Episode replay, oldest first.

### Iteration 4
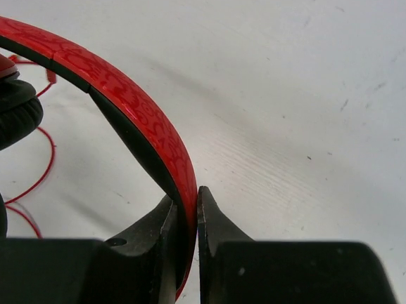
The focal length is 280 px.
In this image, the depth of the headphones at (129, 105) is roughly 99 mm.

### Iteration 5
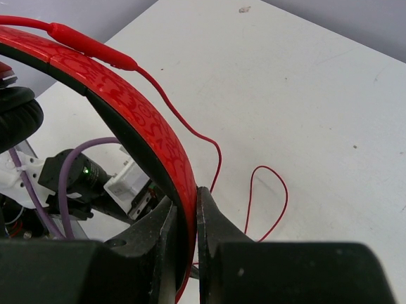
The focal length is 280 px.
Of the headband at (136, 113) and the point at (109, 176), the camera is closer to the headband at (136, 113).
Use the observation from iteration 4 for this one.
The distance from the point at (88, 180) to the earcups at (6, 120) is 209 mm.
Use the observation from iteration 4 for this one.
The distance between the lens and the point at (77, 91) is 328 mm.
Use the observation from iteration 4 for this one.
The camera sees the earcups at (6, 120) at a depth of 113 mm.
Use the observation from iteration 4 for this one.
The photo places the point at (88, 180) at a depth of 311 mm.
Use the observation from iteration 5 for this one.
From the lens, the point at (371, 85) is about 554 mm away.
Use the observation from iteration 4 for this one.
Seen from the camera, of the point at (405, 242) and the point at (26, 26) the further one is the point at (405, 242).
